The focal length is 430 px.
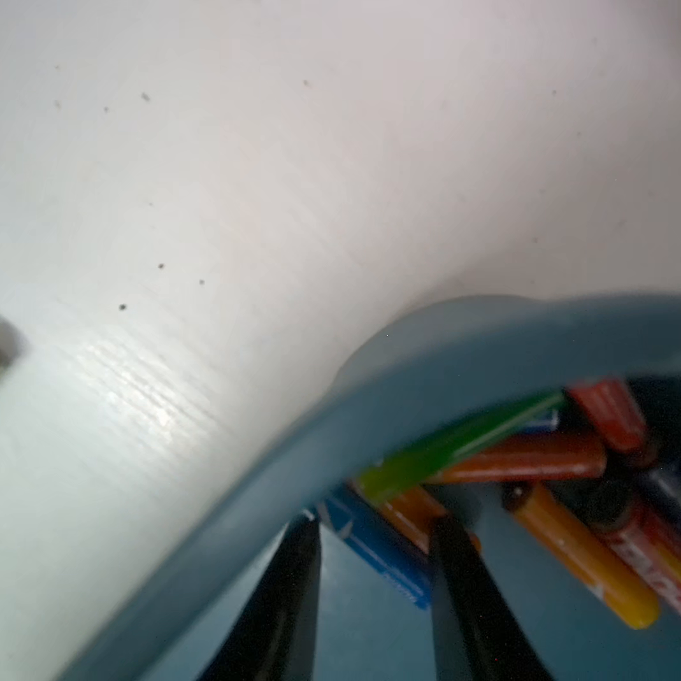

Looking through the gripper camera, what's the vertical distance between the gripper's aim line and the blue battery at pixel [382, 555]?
Offset is 0.008 m down.

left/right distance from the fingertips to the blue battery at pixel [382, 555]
For the blue battery at pixel [382, 555]: 0.004 m right.

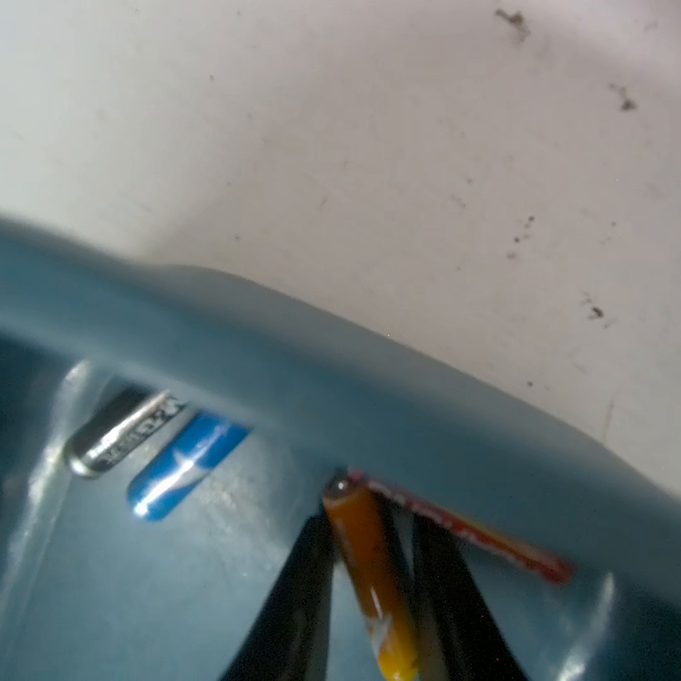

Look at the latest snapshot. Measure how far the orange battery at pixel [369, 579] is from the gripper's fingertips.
Around 0.009 m to the orange battery at pixel [369, 579].

